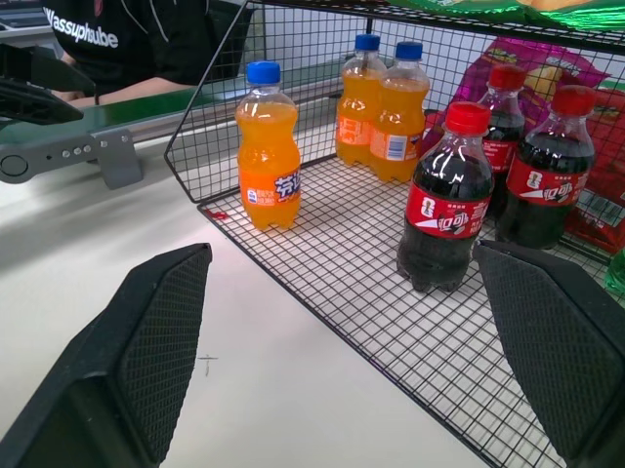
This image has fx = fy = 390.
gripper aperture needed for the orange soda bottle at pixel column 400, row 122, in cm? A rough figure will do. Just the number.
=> 5
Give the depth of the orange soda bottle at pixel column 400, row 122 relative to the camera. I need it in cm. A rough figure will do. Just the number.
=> 44
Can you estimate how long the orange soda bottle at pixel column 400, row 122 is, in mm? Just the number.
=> 156
